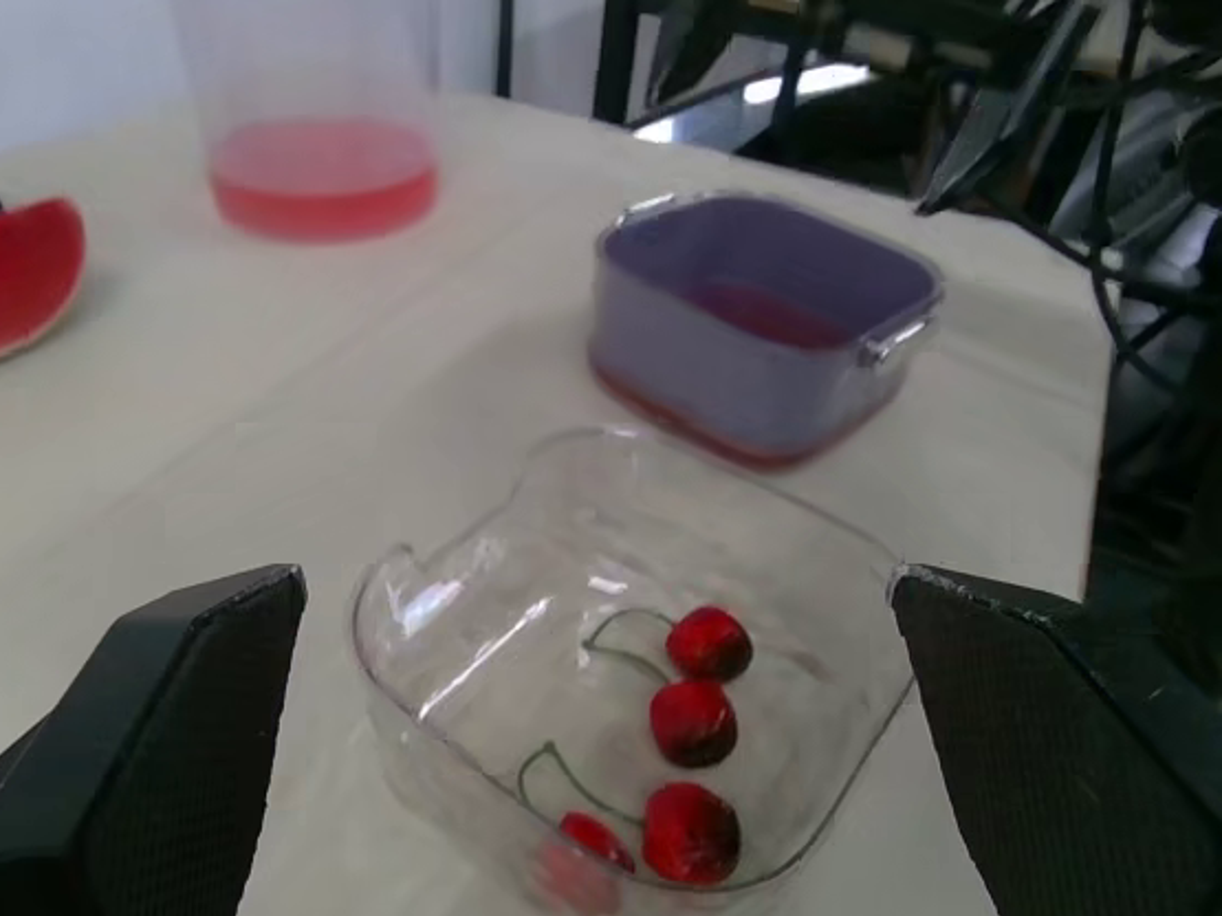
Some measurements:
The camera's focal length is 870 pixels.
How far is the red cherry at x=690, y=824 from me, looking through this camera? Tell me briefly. The red cherry at x=690, y=824 lies at roughly 262 mm from the camera.
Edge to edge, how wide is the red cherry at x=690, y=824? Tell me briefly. The width across the red cherry at x=690, y=824 works out to 29 mm.
